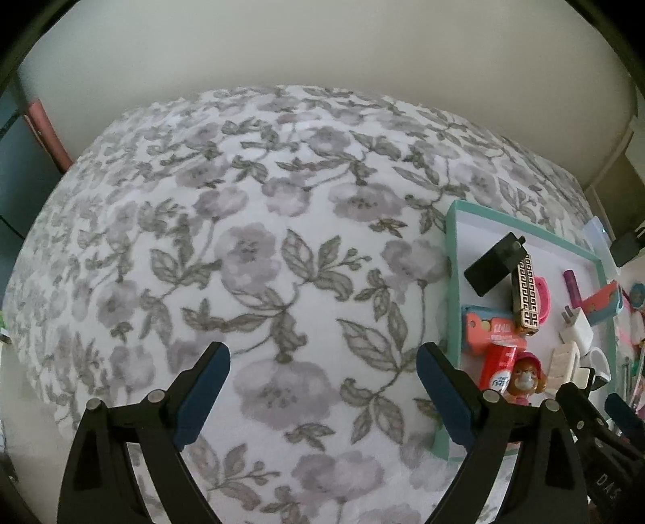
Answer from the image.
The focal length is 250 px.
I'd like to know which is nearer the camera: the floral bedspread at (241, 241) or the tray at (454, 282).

tray

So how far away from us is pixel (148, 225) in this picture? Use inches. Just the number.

9.6

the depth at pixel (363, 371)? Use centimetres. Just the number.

18.0

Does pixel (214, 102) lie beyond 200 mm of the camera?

Yes.

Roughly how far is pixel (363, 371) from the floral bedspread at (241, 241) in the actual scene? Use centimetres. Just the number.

16.1

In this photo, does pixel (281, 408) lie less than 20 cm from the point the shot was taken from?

Yes.

